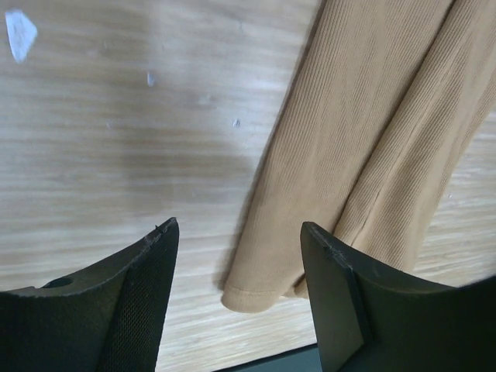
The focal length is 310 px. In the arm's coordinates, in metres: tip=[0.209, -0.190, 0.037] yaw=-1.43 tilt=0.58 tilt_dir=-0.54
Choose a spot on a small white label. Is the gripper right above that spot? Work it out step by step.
Small white label: at (21, 30)
Going straight down, the gripper lands at: (224, 201)
Offset right in the picture ≈ -0.075 m
Offset up in the picture ≈ 0.084 m
Picture right, in the arm's axes = (cos(yaw), sin(yaw)) = (cos(-1.43), sin(-1.43)) = (0.140, -0.990)
Picture up, in the arm's axes = (-sin(yaw), cos(yaw)) = (0.990, 0.140)
Move = offset right * picture right + offset up * picture up = -0.075 * (0.140, -0.990) + 0.084 * (0.990, 0.140) = (0.073, 0.086) m
New position = tip + move = (0.209, -0.190) + (0.073, 0.086) = (0.282, -0.104) m
Distance to move = sqrt(0.073^2 + 0.086^2) = 0.113 m
Lined up (within 0.02 m)? 0.113 >= 0.02, so no
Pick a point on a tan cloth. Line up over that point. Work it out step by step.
Tan cloth: at (393, 94)
Going straight down, the gripper lands at: (224, 201)
Offset right in the picture ≈ 0.110 m
Offset up in the picture ≈ 0.054 m
Picture right, in the arm's axes = (cos(yaw), sin(yaw)) = (cos(-1.43), sin(-1.43)) = (0.140, -0.990)
Picture up, in the arm's axes = (-sin(yaw), cos(yaw)) = (0.990, 0.140)
Move = offset right * picture right + offset up * picture up = 0.110 * (0.140, -0.990) + 0.054 * (0.990, 0.140) = (0.069, -0.101) m
New position = tip + move = (0.209, -0.190) + (0.069, -0.101) = (0.278, -0.291) m
Distance to move = sqrt(0.069^2 + (-0.101)^2) = 0.122 m
Lined up to begin with (within 0.02 m)? 0.122 >= 0.02, so no
